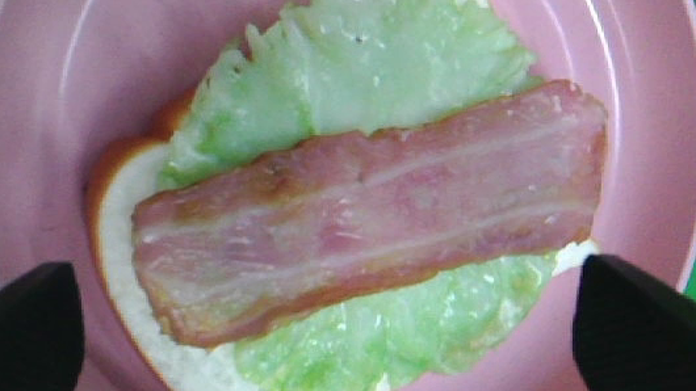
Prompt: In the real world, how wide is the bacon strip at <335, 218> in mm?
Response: Approximately 44 millimetres.

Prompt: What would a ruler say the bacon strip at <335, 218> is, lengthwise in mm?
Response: Approximately 136 millimetres.

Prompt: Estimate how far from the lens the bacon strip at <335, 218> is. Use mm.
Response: Approximately 168 millimetres.

